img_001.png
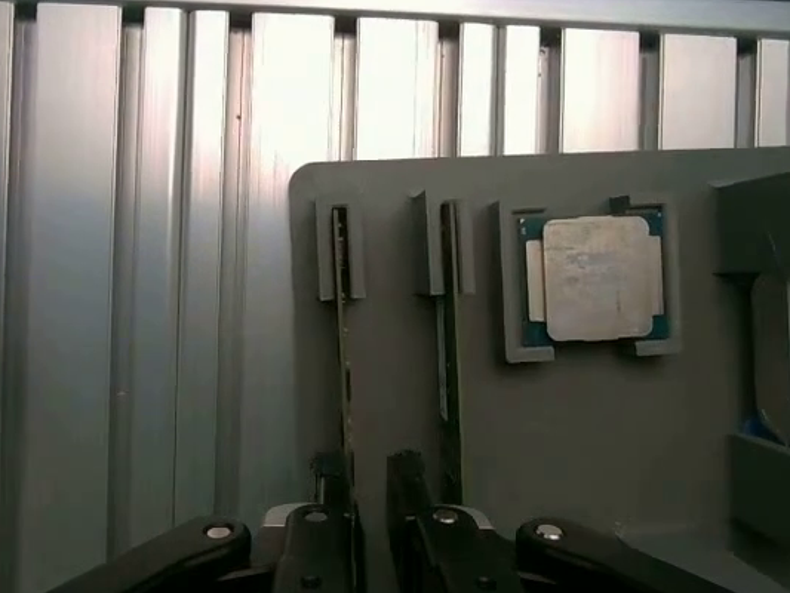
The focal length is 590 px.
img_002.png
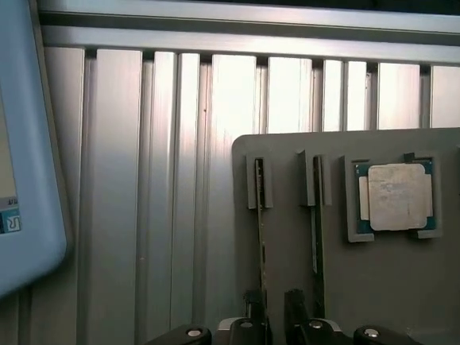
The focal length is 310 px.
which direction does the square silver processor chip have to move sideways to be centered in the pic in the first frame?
left
